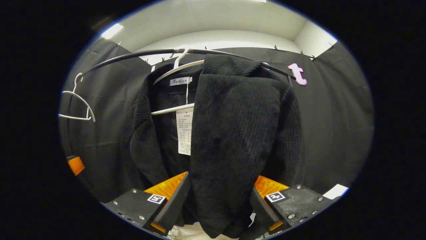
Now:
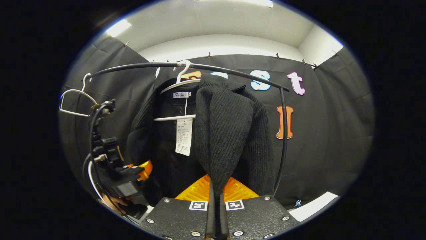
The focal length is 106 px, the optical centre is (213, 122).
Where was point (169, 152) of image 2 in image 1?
[169, 154]
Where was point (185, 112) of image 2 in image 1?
[186, 101]
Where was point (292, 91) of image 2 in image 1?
[295, 81]
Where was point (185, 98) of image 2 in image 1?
[186, 85]
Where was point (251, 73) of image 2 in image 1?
hidden
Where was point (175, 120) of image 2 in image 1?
[174, 112]
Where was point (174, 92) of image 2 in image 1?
[171, 79]
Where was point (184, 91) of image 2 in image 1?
[184, 76]
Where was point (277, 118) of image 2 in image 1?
hidden
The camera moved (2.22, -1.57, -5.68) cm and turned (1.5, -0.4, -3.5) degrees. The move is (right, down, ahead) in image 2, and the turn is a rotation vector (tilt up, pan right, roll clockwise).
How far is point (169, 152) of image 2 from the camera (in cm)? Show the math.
In image 1: (169, 154)
Lens distortion: too large to triangulate
Estimated depth ≈ 25.9 cm
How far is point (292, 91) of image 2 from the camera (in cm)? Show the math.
In image 1: (295, 81)
Lens distortion: too large to triangulate
Estimated depth ≈ 69.6 cm
